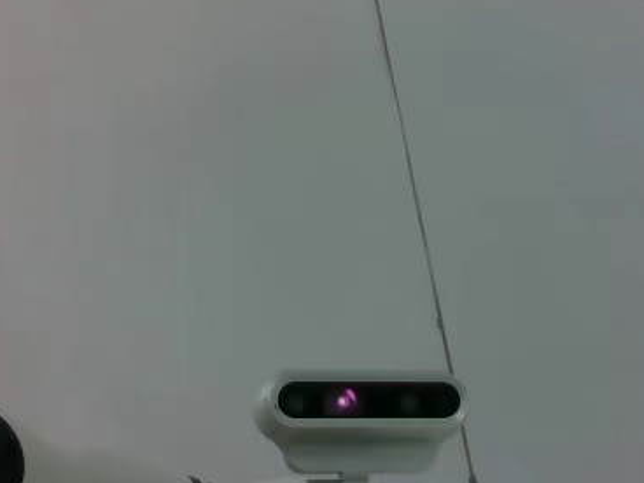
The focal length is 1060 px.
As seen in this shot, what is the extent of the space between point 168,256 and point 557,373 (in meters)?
0.313

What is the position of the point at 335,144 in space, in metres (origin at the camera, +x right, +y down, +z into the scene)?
(0.010, -0.075, 0.829)

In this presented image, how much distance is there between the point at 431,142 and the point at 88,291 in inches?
11.27

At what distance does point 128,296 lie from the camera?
0.820m

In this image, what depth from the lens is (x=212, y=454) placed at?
2.648ft

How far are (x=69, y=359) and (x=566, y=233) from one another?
0.393 m

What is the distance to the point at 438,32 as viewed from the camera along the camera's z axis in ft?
2.737

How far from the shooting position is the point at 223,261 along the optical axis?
822 millimetres

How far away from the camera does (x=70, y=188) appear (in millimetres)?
828

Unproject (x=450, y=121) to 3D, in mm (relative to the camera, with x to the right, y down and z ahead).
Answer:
(100, -94, 829)

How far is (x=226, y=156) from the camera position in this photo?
32.65 inches

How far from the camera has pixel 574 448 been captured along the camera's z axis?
801 mm

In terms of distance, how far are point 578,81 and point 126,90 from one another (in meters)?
0.349

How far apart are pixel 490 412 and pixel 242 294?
0.212 metres

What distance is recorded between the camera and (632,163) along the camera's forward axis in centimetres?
82.1

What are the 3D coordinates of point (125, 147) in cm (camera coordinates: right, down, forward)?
(-14.9, -7.1, 83.1)

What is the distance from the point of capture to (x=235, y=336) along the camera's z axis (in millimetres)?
816

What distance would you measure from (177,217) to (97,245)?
0.064 meters
